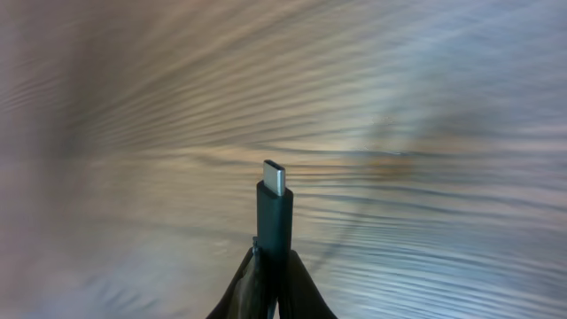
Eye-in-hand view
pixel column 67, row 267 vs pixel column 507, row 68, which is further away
pixel column 67, row 267

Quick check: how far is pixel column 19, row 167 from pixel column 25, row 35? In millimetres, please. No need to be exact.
200

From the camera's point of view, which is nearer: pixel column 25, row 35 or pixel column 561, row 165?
pixel column 561, row 165

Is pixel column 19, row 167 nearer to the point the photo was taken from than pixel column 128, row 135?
no

